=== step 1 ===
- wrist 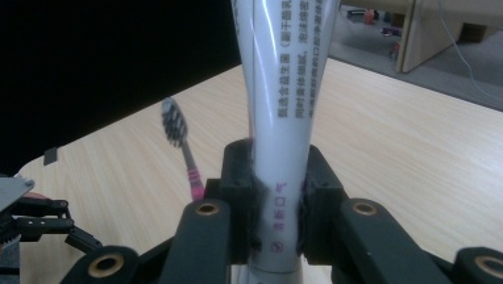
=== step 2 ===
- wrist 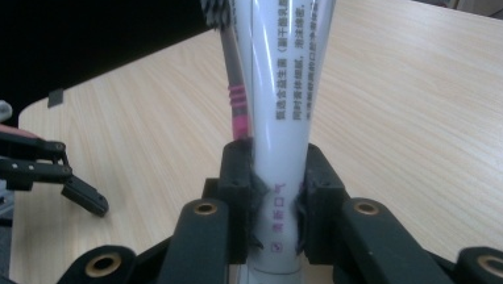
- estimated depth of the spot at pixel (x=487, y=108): 27.4 centimetres
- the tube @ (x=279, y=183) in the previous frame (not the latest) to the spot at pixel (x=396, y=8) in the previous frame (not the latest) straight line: 171.9 centimetres
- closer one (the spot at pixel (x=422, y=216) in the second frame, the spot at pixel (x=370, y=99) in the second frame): the spot at pixel (x=422, y=216) in the second frame
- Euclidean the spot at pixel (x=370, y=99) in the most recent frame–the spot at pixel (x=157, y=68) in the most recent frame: 29.5 centimetres
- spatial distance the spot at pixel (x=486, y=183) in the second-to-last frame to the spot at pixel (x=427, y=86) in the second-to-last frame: 136.3 centimetres
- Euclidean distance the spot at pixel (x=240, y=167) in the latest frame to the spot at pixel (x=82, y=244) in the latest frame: 22.2 centimetres
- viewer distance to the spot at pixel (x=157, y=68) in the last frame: 41.9 centimetres
